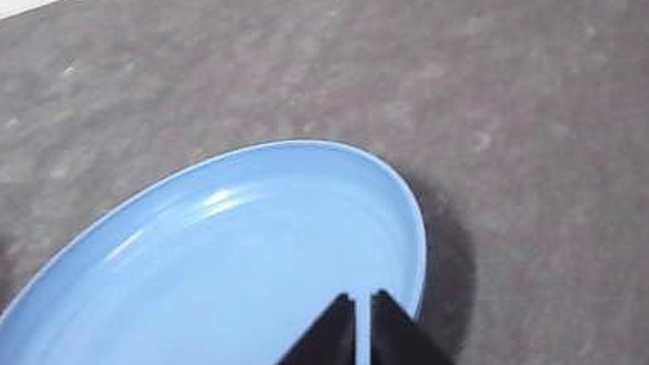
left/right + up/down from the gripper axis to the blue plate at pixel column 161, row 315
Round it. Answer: 9 cm left, 12 cm down
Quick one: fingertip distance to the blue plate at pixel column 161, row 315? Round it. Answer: ~23 cm
